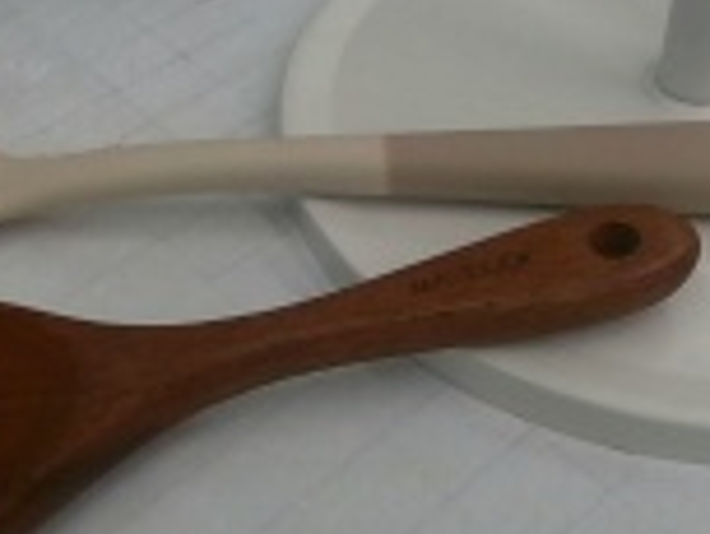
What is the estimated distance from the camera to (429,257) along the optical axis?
201 mm

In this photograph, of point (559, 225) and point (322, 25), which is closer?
point (559, 225)

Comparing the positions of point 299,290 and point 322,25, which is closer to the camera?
point 299,290

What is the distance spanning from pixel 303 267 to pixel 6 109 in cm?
10.7

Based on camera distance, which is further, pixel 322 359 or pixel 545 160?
pixel 545 160

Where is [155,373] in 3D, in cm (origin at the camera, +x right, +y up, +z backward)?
(-3.8, -2.0, -18.9)

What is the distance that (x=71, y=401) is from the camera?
0.187 m

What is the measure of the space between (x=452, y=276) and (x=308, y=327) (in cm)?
3.0

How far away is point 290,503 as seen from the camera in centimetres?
19.3

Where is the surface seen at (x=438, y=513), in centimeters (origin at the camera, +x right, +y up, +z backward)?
(1.6, -4.7, -19.1)

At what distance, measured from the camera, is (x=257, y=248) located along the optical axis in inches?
9.48

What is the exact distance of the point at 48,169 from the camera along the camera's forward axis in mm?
241

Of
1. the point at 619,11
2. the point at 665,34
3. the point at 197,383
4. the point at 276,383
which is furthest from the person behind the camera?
the point at 619,11

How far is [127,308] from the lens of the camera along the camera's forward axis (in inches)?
9.04

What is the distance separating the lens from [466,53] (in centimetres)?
27.1

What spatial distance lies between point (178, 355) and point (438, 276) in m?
0.052

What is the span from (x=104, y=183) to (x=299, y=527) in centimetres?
9.6

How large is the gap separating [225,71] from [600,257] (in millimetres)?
137

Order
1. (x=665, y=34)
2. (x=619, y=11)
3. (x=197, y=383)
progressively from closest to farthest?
(x=197, y=383)
(x=665, y=34)
(x=619, y=11)

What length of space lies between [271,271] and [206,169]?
0.091 ft

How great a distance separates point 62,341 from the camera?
199 millimetres

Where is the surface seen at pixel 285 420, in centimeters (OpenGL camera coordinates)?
(-1.4, -3.2, -20.6)

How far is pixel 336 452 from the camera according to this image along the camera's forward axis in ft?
0.658
